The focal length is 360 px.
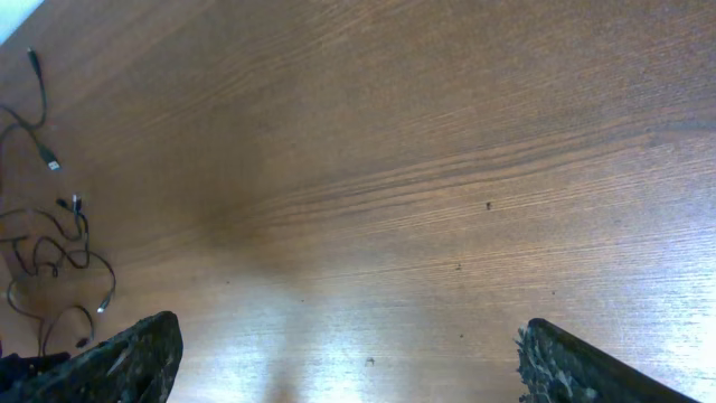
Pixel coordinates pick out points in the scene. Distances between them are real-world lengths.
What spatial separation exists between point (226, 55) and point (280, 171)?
0.15 metres

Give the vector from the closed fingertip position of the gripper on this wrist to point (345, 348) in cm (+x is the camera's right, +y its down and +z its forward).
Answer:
(-1.2, 14.5, 34.6)

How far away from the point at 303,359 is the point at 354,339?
8.9 cm

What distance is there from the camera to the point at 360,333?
0.42 metres

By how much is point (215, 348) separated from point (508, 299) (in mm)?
431

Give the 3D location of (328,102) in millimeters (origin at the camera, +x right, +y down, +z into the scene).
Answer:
(-28, -102, 378)

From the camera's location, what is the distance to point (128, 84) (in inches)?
19.78

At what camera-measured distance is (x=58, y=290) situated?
2.344ft

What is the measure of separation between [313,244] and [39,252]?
649 mm

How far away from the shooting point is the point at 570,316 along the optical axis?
0.32 m

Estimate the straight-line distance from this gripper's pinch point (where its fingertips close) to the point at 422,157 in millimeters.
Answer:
273

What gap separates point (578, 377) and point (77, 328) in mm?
905

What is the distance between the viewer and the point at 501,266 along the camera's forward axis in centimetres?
33.9

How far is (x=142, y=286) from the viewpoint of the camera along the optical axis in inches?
23.26

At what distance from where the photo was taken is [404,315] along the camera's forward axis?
1.295ft

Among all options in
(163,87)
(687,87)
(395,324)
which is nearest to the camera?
(687,87)

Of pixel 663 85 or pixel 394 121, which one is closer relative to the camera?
pixel 663 85

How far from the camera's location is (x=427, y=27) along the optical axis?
1.054 feet

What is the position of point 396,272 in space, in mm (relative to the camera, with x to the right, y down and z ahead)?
(44, 77, 388)

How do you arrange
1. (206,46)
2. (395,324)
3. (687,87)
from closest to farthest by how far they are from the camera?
1. (687,87)
2. (395,324)
3. (206,46)

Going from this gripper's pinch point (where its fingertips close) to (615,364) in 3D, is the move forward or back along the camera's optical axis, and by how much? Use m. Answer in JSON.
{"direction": "back", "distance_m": 0.027}

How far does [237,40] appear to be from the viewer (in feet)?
1.34

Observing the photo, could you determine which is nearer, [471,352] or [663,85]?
[663,85]

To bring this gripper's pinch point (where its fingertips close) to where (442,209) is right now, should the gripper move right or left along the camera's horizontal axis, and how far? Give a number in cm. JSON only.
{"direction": "right", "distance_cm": 8.5}

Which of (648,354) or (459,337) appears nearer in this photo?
(648,354)

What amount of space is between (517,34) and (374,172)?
175 millimetres

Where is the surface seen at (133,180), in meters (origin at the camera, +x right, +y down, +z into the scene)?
(-0.332, -0.030, 0.542)
